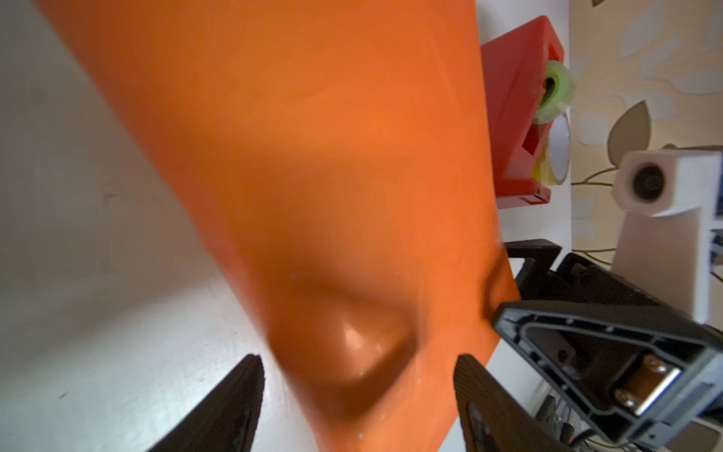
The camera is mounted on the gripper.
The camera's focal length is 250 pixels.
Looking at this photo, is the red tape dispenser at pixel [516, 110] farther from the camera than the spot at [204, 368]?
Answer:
Yep.
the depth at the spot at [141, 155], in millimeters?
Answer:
Maybe 112 mm.
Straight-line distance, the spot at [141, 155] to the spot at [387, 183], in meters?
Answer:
Best guess: 0.111 m.
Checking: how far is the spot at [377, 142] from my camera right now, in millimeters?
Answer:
Estimated at 88 mm.
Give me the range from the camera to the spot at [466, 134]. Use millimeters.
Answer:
109 mm or so.
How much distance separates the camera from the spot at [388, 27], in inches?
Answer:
Looks like 3.3 in.
